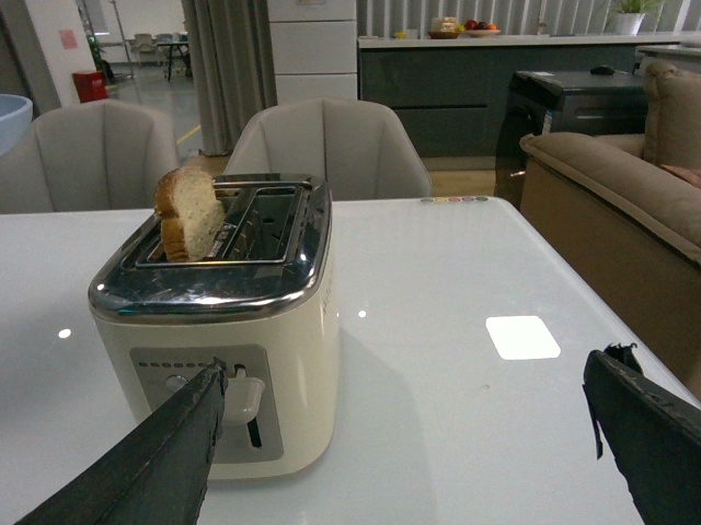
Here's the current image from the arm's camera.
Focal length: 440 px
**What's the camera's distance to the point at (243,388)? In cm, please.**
25.9 cm

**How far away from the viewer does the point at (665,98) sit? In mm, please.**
1460 mm

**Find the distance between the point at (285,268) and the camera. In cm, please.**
28.1 cm

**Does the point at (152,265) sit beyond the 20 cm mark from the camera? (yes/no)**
Yes

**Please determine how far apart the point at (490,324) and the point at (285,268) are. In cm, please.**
33.7 cm

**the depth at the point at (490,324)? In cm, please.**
53.4 cm

